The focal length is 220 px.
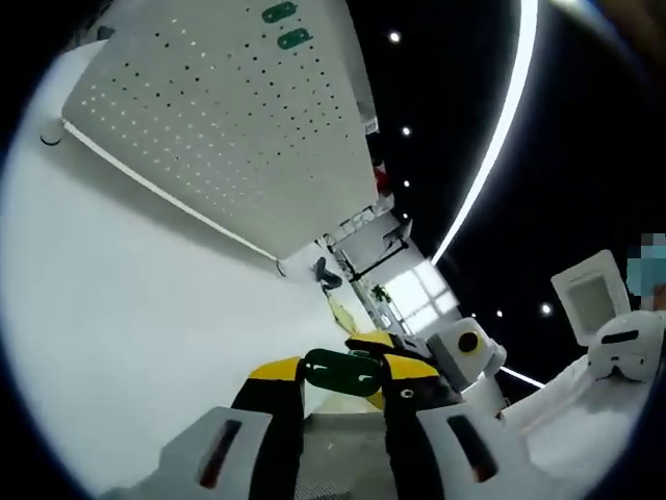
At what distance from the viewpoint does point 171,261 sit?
248 millimetres

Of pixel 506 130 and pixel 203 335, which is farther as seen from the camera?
pixel 506 130

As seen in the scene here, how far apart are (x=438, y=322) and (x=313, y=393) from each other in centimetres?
589.7

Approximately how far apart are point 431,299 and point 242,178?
597.7cm

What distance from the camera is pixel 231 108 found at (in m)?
0.24

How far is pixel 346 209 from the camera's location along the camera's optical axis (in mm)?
627

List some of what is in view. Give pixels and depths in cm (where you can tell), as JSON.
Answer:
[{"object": "white table", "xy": [125, 344]}, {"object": "green hook", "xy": [341, 372], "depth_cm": 10.6}]

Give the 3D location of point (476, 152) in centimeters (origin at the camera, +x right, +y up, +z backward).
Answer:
(181.8, 135.4, -226.3)

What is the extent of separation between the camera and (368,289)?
3909mm

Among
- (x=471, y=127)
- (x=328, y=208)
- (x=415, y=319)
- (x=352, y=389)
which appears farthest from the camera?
(x=415, y=319)

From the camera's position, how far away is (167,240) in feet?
0.84

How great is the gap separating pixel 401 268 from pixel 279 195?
18.766 feet

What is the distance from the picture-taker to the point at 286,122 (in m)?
0.31

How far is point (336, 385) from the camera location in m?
0.10

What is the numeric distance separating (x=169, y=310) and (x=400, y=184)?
5.30 metres

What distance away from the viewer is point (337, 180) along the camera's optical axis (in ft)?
1.65

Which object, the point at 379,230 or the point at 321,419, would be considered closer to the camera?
the point at 321,419

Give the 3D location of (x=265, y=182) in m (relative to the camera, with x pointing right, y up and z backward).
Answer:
(-0.143, 0.142, -0.401)
